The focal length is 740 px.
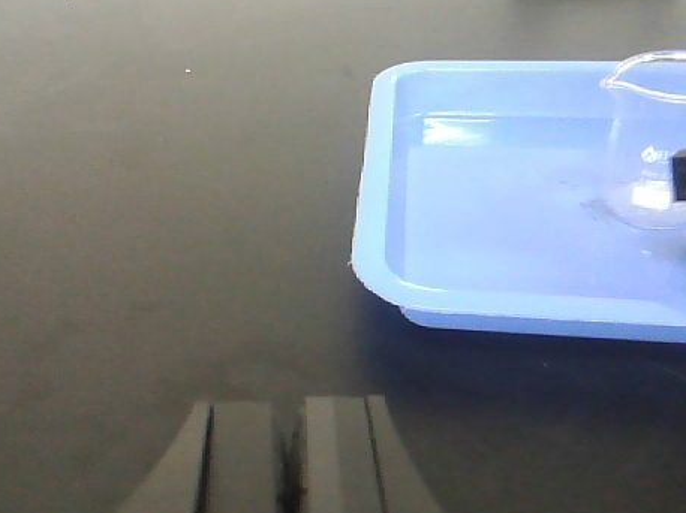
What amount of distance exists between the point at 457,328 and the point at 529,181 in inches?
5.62

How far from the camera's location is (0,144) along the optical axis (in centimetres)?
47.8

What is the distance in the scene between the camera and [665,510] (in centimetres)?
25.9

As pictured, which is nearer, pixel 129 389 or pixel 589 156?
pixel 129 389

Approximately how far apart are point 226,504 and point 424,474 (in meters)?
0.190

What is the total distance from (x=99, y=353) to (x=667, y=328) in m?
0.233

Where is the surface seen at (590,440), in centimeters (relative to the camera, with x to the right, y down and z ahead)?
(9.1, 6.9, 28.2)

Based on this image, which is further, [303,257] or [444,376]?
[303,257]

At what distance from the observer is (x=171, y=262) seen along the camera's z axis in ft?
1.222

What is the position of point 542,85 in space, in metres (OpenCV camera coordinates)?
(0.128, -0.110, 0.489)

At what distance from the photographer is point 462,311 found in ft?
0.976

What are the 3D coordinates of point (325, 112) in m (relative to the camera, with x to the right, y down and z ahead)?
(-0.012, -0.099, 0.509)

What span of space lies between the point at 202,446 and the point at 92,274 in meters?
0.286

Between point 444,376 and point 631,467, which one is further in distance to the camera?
point 444,376

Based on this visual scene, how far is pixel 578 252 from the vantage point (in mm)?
376

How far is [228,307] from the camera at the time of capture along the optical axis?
343 mm

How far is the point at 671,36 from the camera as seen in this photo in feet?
2.018

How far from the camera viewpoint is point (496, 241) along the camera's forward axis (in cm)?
38.3

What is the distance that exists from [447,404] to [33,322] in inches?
7.52

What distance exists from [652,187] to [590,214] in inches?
1.37

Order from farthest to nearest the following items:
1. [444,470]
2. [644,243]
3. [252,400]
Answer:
[644,243]
[252,400]
[444,470]

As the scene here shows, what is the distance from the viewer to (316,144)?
1.547ft

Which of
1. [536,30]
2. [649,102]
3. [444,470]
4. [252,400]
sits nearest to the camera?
[444,470]
